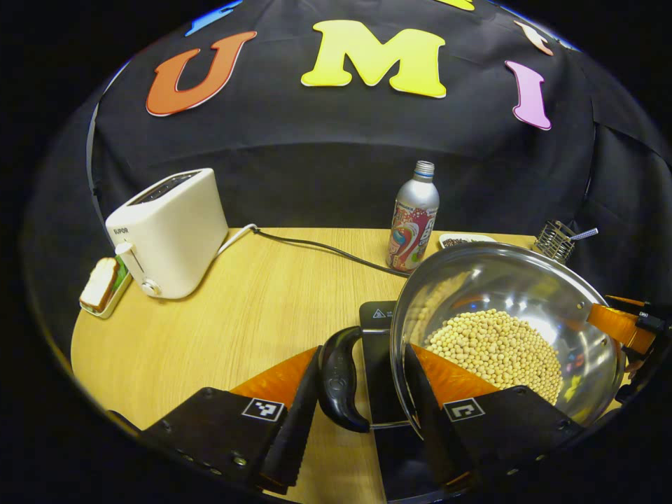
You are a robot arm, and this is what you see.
I'm wondering whether the drink bottle located at (413, 217) is less wide than 4 centimeters.
[1] Yes [2] No
2

Not the pixel distance, the real one: how far is the black induction cooktop located at (378, 350) from the drink bottle located at (413, 217)?
[1] 34.7 centimeters [2] 18.8 centimeters
2

distance camera the pot located at (507, 329)
[1] 18.9 centimeters [2] 28.8 centimeters [3] 43.9 centimeters [4] 12.4 centimeters
1

How far apart, point to point, are the black handle grip located at (339, 381) and the pot located at (507, 329)?
[1] 18.2 centimeters [2] 32.6 centimeters
1

For the wooden table located at (245, 315) and the black handle grip located at (339, 381), which is farther from the camera?
[1] the black handle grip [2] the wooden table
2

